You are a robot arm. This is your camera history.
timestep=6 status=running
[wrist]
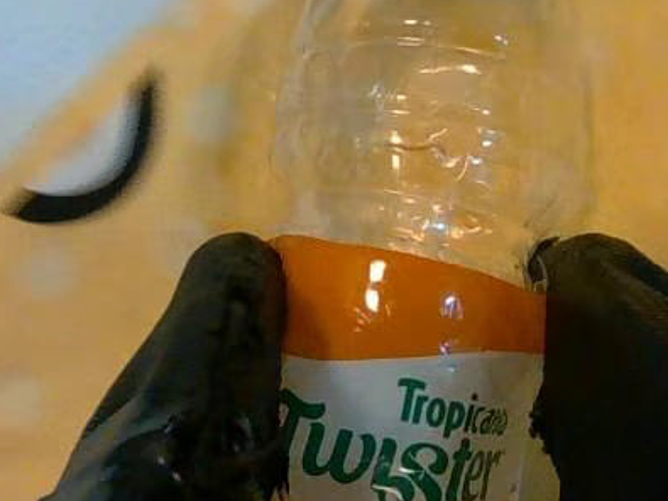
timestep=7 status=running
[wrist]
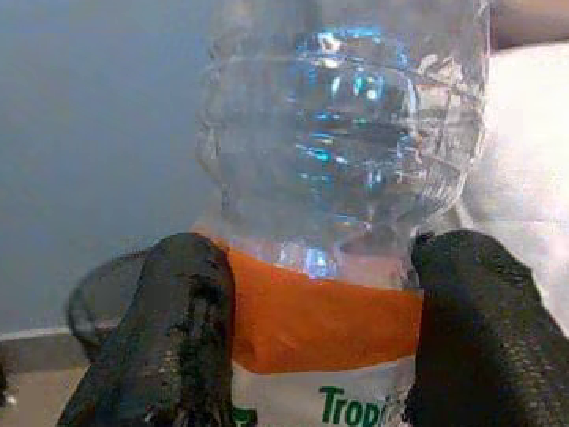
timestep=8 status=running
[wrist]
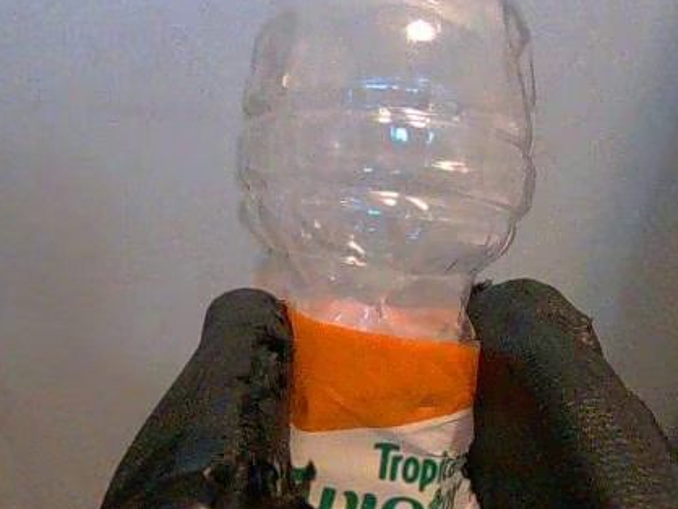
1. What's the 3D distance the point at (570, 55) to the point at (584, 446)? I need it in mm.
397 mm
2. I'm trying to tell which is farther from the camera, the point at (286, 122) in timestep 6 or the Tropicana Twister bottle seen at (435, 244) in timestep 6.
the point at (286, 122) in timestep 6
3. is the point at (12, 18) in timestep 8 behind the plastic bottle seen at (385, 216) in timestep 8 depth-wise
yes
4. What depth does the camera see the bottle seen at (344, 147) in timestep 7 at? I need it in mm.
86 mm
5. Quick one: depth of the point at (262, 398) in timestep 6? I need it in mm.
81 mm
